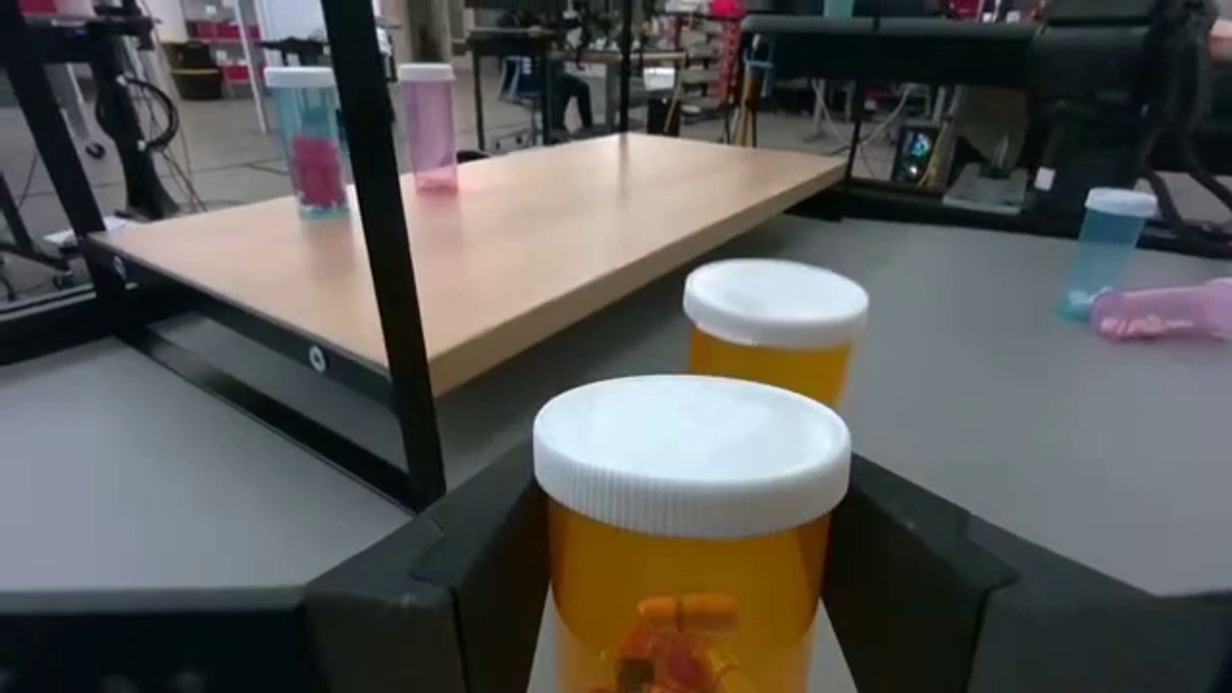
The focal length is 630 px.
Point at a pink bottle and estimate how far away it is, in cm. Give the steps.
Pixel: (1179, 310)
Opposite edges: (1160, 288), (1161, 335)
Size in the image = √((1161 - 1160)² + (335 - 288)²) = 47 px
Real size ≈ 2.3 cm
Depth = focal length · real size / size in the image = 630 · 2.3 / 47 = 30.8 cm
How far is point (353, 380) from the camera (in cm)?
16.8
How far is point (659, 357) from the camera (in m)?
0.263
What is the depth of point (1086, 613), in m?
0.046
